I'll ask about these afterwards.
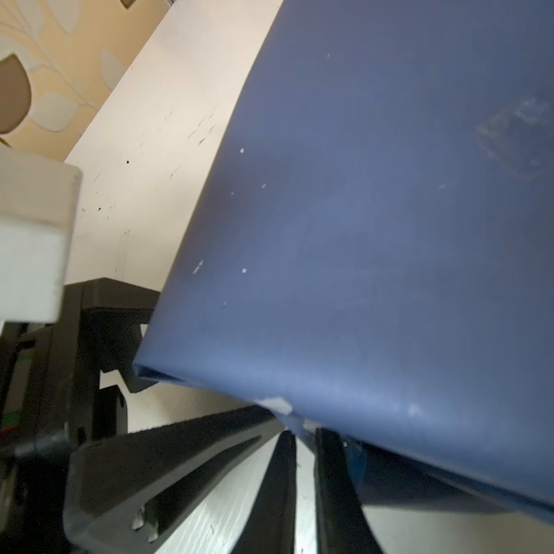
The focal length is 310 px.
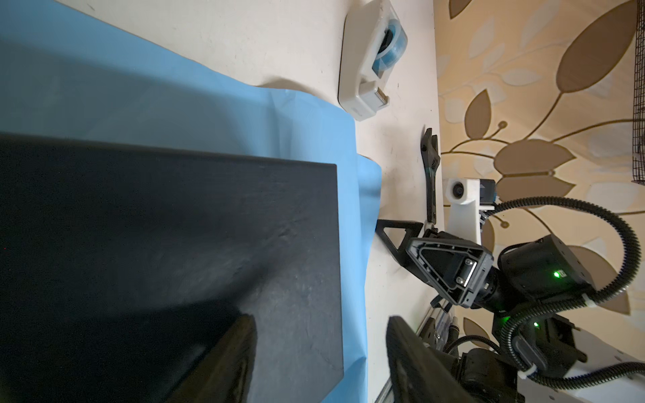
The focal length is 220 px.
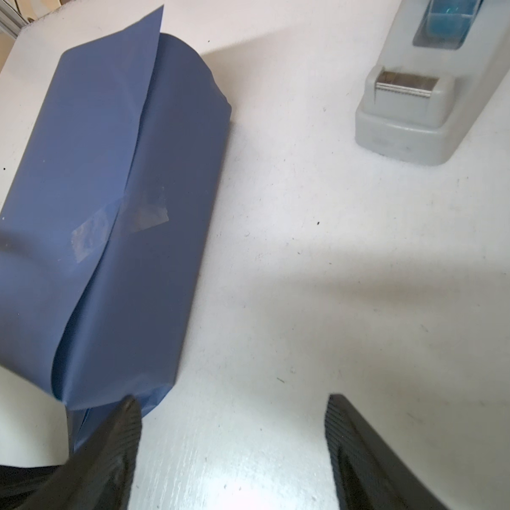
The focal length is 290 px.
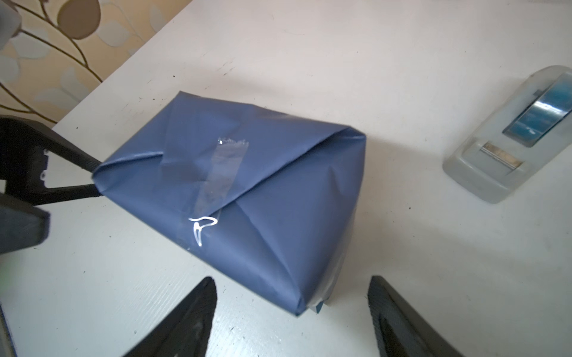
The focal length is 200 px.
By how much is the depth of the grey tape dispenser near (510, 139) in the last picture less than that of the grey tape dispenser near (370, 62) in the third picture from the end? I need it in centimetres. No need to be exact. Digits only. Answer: 8
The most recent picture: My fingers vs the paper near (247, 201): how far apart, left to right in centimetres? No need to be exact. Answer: 2 to the left
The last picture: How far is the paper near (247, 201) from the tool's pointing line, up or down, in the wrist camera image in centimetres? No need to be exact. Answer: 4 up
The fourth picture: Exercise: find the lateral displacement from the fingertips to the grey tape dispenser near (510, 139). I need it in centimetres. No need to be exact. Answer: 19 to the right
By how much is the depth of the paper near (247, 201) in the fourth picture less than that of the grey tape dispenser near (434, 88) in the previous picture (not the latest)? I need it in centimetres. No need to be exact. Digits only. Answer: 4
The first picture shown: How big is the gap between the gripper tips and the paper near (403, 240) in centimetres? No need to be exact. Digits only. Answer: 6
